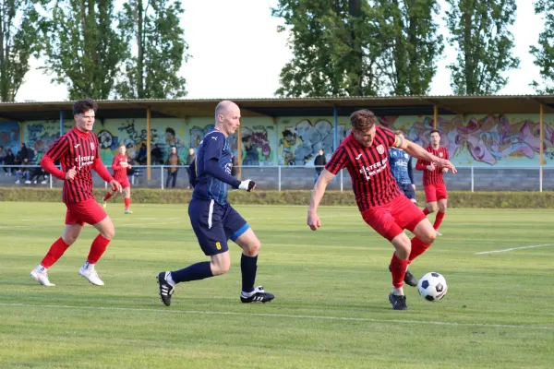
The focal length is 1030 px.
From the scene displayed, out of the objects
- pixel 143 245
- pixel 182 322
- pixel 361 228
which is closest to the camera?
pixel 182 322

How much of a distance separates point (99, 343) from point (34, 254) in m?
8.92

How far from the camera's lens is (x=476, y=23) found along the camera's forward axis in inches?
2003

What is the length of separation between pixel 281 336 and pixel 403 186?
12386 millimetres

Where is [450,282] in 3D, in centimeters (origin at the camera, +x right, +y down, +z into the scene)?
(197, 112, 1175)

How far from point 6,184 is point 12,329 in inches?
1383

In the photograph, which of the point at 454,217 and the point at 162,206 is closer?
the point at 454,217

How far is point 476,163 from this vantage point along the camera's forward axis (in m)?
44.4

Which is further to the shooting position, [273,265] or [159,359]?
[273,265]

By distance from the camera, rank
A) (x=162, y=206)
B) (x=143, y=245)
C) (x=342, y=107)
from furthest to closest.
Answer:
(x=342, y=107) → (x=162, y=206) → (x=143, y=245)

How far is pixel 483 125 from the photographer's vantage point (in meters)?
43.9

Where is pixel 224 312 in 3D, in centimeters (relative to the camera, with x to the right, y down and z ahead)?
(-47, 115, 924)

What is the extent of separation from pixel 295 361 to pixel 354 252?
9775mm

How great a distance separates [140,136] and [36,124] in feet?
18.1

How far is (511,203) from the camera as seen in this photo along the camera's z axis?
35219 mm

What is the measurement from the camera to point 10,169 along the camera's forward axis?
1681 inches

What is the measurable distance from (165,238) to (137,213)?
11316mm

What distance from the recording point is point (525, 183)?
120 ft

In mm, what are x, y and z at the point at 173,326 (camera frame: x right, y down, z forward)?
(-847, 1156, 8406)

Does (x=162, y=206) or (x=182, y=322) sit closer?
(x=182, y=322)

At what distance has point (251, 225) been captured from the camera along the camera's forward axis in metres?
24.7

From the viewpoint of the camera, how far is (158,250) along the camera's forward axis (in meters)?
16.8

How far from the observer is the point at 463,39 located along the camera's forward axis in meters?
51.2
